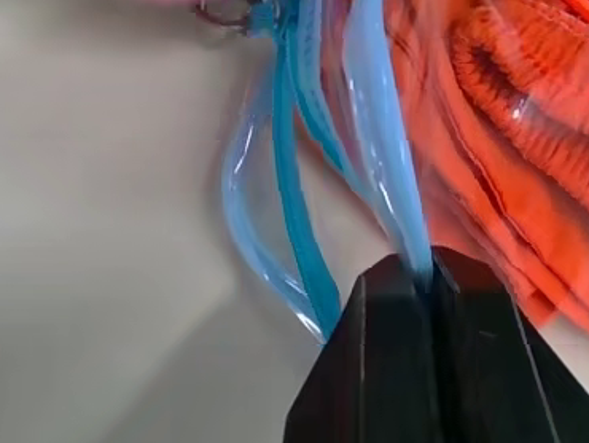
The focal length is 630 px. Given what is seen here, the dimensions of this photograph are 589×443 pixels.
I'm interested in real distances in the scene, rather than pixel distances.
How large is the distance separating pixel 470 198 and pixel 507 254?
0.047ft

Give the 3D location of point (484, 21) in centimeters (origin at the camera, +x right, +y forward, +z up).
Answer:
(4.1, 13.2, 4.3)

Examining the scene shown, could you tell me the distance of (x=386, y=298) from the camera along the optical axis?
0.074m

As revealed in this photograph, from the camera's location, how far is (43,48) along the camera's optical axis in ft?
0.434

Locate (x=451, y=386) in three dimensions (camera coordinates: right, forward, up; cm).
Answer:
(1.7, 6.5, -1.7)

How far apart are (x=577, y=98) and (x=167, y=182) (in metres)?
0.086

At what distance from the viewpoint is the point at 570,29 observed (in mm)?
130

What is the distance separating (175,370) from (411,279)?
5.3 cm

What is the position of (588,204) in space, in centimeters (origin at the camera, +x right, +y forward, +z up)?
(6.4, 13.1, 0.4)

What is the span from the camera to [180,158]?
0.431 ft

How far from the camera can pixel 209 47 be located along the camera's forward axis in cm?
14.2

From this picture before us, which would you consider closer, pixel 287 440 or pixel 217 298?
pixel 287 440

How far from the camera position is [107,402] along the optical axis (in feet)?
0.360

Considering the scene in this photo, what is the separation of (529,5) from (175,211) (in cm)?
8.8

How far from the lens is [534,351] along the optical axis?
0.216 ft

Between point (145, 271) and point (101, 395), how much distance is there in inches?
0.92

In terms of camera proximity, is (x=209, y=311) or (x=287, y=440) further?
(x=209, y=311)

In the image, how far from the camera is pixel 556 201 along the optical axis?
0.429ft

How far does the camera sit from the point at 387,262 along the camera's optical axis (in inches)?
3.23
